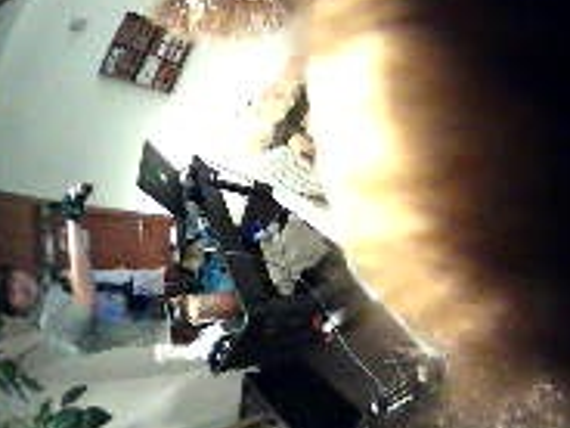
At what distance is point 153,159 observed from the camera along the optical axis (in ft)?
3.044

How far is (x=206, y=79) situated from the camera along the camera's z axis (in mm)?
1924

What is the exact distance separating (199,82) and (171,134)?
1.665 ft

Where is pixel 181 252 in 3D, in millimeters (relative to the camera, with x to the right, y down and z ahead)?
(-473, 167, 1048)

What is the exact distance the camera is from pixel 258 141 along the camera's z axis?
81.9 cm

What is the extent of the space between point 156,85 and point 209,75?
463 mm

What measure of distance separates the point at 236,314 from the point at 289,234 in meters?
0.665

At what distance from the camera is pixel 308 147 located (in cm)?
84.1

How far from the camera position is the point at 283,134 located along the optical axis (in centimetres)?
80.9

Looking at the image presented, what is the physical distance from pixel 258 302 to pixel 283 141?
1.794ft

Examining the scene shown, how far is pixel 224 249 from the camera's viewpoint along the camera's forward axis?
0.823m

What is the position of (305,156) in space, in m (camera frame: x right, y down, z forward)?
(0.068, -0.210, 0.852)

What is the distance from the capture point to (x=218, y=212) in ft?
3.317

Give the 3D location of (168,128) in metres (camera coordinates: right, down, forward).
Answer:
(-1.041, -0.726, 1.963)

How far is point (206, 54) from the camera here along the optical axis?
6.001 feet

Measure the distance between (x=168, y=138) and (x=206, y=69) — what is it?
2.174 feet

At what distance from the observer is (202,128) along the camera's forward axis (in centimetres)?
209.7

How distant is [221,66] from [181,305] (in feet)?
6.692
